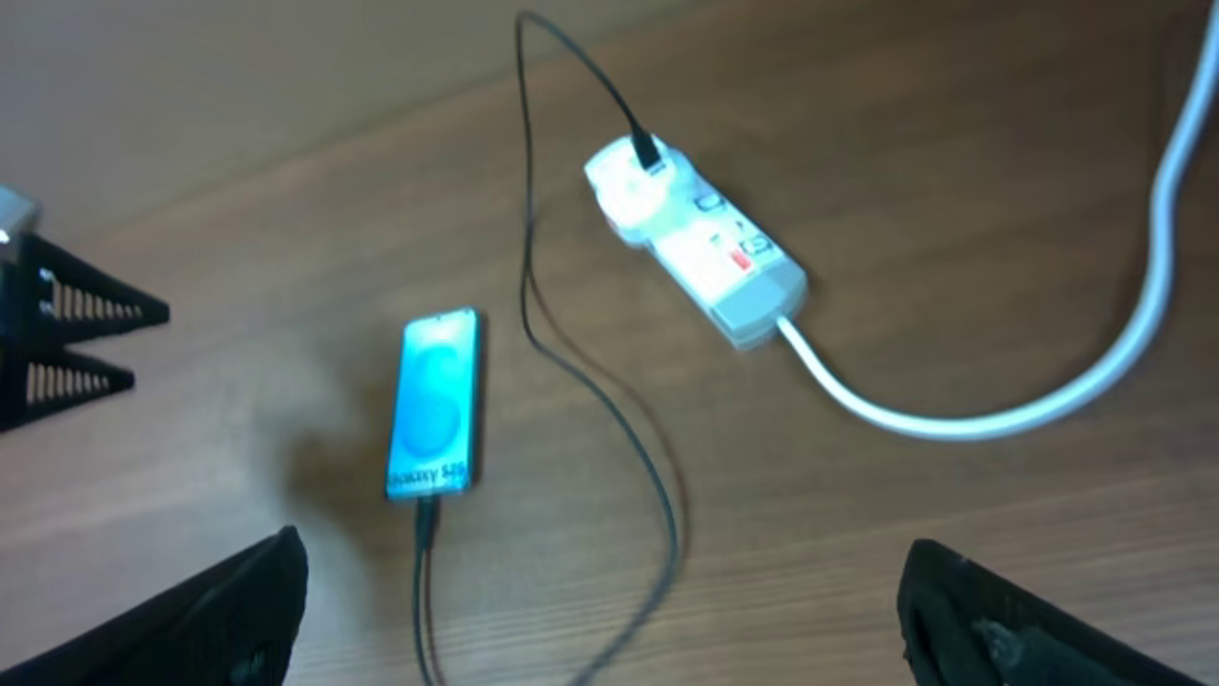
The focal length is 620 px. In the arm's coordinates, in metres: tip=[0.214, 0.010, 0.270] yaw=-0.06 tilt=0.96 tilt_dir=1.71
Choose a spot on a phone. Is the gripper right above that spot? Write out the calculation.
Phone: at (429, 469)
Spot straight below the gripper: (750, 650)
Error right in the picture: about -0.210 m
Error up in the picture: about 0.117 m
Picture right, in the arm's axes = (cos(yaw), sin(yaw)) = (cos(-0.06), sin(-0.06)) = (0.998, -0.060)
Picture up, in the arm's axes = (-sin(yaw), cos(yaw)) = (0.060, 0.998)
Move = error right * picture right + error up * picture up = -0.210 * (0.998, -0.060) + 0.117 * (0.060, 0.998) = (-0.203, 0.129) m
Goal = tip + move = (0.214, 0.010) + (-0.203, 0.129) = (0.011, 0.139) m
Distance to move = sqrt((-0.203)^2 + 0.129^2) = 0.241 m
Lined up (within 0.02 m)? 0.241 >= 0.02, so no
